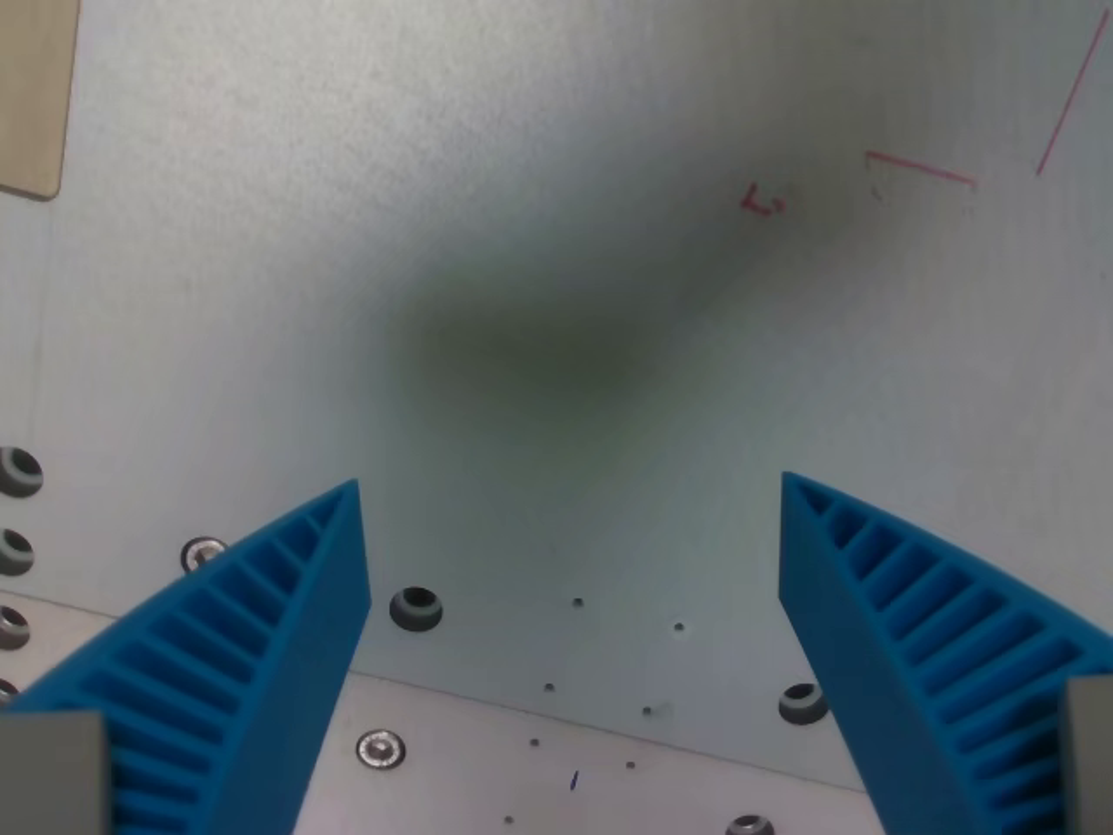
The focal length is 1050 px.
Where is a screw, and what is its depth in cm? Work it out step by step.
Location: (381, 750)
Opposite edges: (355, 749), (406, 749)
Apparent span = 406 - 355 = 51 px
True span ≈ 1.8 cm
Depth = focal length × true span / apparent span = 1050 × 1.8 / 51 = 37.1 cm
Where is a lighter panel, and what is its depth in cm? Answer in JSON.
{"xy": [522, 766], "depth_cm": 39.0}
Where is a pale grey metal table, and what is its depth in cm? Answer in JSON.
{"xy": [522, 209], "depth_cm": 31.0}
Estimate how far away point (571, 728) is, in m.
0.384
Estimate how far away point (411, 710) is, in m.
0.381
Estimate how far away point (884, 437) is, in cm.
34.0
